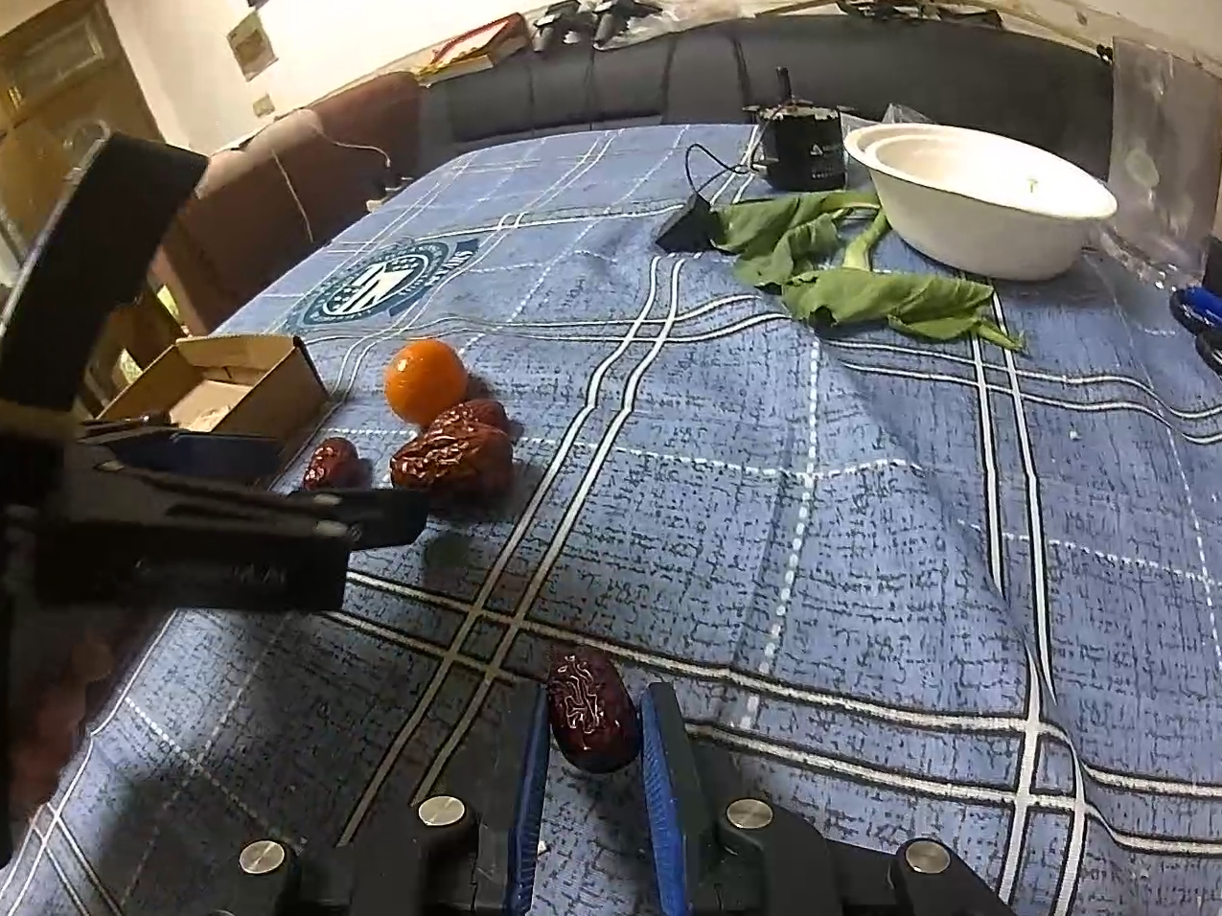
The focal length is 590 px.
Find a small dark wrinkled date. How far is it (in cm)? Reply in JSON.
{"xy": [589, 711], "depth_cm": 11.5}
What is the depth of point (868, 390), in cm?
18.2
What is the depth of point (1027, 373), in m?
0.169
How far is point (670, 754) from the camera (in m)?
0.096
